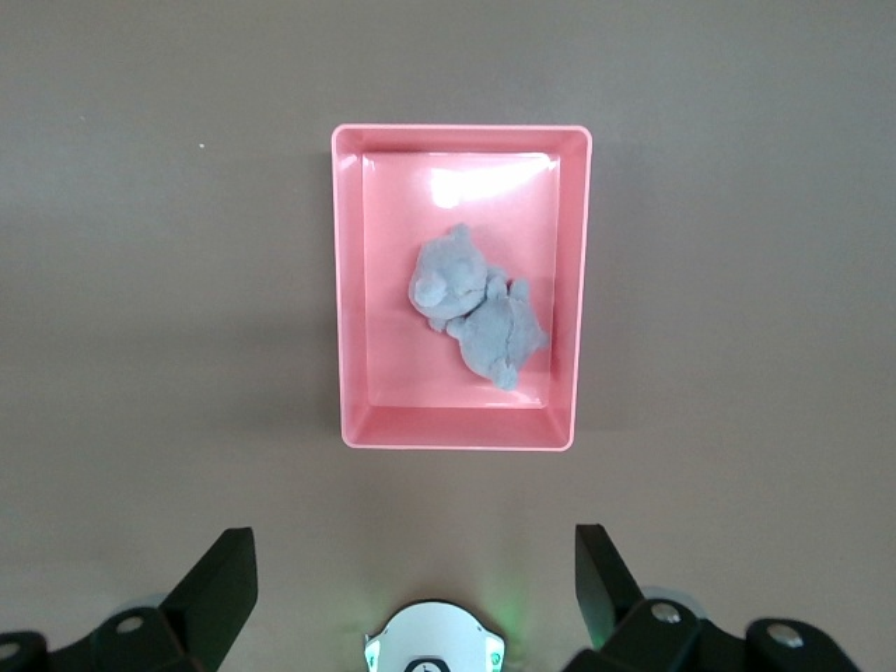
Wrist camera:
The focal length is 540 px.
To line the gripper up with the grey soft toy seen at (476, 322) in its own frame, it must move 1.1 inches up.
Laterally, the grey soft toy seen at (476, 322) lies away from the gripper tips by 1.7 inches right.
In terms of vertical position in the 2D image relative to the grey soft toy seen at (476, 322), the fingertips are further down.
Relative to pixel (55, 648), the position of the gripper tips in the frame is higher.
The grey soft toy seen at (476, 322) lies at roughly 23.1 inches from the camera.
